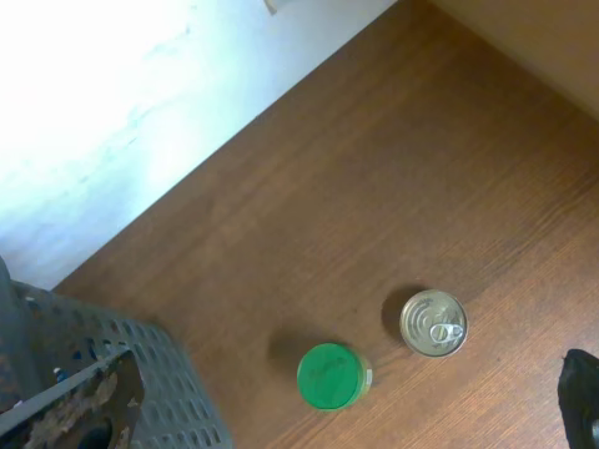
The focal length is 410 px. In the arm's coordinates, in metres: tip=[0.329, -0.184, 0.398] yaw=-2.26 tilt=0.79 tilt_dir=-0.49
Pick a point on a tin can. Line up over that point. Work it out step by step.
Tin can: at (433, 312)
Going straight down, the gripper lands at: (424, 366)
Gap right in the picture ≈ 0.015 m
Gap up in the picture ≈ 0.059 m
Picture right, in the arm's axes = (cos(yaw), sin(yaw)) = (cos(-2.26), sin(-2.26)) = (-0.636, -0.772)
Picture up, in the arm's axes = (-sin(yaw), cos(yaw)) = (0.772, -0.636)
Move = gap right · picture right + gap up · picture up = 0.015 · (-0.636, -0.772) + 0.059 · (0.772, -0.636) = (0.036, -0.049) m
New position = tip + move = (0.329, -0.184) + (0.036, -0.049) = (0.365, -0.233) m
Distance to move = √(0.036² + (-0.049)²) = 0.061 m
Lined up to begin with (within 0.02 m)? 0.061 ≥ 0.02, so no
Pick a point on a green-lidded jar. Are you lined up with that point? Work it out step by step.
Green-lidded jar: at (336, 374)
Going straight down, the gripper lands at: (424, 366)
Gap right in the picture ≈ -0.085 m
Gap up in the picture ≈ -0.008 m
Picture right, in the arm's axes = (cos(yaw), sin(yaw)) = (cos(-2.26), sin(-2.26)) = (-0.636, -0.772)
Picture up, in the arm's axes = (-sin(yaw), cos(yaw)) = (0.772, -0.636)
Move = gap right · picture right + gap up · picture up = -0.085 · (-0.636, -0.772) + (-0.008) · (0.772, -0.636) = (0.048, 0.071) m
New position = tip + move = (0.329, -0.184) + (0.048, 0.071) = (0.377, -0.113) m
Distance to move = √(0.048² + 0.071²) = 0.086 m
Lined up (within 0.02 m)? 0.086 ≥ 0.02, so no
